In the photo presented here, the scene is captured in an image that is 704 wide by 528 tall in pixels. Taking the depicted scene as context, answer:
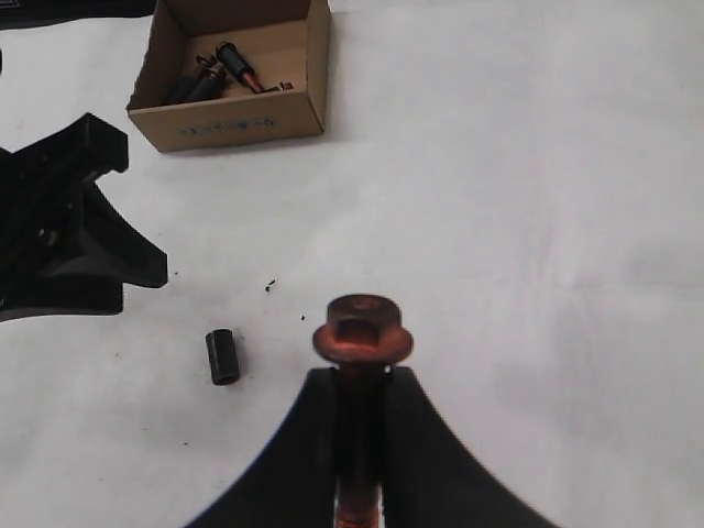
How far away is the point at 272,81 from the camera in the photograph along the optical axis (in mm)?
471

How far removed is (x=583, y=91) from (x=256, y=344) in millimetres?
305

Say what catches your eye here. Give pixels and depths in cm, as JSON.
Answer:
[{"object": "copper-coloured flanged bolt", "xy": [363, 342], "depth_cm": 10.0}]

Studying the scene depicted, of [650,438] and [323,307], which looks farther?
[323,307]

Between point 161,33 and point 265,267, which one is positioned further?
point 161,33

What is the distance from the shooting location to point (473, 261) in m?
0.37

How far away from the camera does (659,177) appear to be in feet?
1.21

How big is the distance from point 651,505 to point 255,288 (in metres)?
0.27

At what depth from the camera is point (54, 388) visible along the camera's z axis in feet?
1.25

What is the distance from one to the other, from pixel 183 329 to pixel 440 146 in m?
0.23

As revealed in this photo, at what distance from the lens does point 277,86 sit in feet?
1.53

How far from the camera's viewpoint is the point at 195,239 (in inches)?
16.35

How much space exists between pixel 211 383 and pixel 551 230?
9.82 inches

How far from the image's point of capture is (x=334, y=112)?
44.8cm

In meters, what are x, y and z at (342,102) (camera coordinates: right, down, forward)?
(-0.013, -0.115, 0.452)

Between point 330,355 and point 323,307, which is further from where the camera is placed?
point 323,307

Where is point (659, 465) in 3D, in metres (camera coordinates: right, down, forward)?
(0.162, 0.121, 0.292)

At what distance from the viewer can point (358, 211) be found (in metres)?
0.40
